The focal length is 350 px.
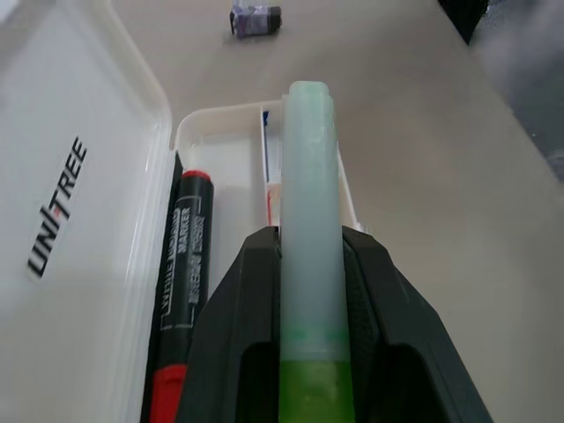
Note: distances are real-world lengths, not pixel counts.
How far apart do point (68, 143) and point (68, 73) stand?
27 millimetres

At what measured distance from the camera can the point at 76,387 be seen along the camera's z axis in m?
0.105

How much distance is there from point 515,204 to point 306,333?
149 millimetres

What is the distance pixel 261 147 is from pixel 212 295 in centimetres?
13.9

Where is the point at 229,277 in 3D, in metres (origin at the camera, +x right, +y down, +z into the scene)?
(-0.011, 0.014, 0.074)

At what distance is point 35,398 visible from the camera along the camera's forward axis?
9.4 cm

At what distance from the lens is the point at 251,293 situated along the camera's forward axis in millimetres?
67

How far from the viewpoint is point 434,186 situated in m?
0.178

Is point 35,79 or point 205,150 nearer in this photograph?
point 35,79

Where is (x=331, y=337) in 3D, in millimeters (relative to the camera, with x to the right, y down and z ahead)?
(11, 26, 71)

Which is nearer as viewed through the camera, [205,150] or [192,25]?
[205,150]

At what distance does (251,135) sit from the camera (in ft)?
0.675

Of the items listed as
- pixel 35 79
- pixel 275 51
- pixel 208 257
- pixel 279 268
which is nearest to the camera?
pixel 279 268

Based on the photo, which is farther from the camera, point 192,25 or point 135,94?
point 192,25

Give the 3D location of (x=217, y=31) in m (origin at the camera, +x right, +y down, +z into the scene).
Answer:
(-0.053, -0.154, 0.292)

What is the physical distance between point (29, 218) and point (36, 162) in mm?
18

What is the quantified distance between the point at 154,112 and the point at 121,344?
114 mm

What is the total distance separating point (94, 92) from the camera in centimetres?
13.8

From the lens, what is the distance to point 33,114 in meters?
0.109

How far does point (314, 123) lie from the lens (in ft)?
0.332

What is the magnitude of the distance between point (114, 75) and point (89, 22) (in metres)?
0.021

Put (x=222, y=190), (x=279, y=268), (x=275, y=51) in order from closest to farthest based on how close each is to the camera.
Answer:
(x=279, y=268), (x=222, y=190), (x=275, y=51)

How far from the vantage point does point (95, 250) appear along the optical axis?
0.407ft
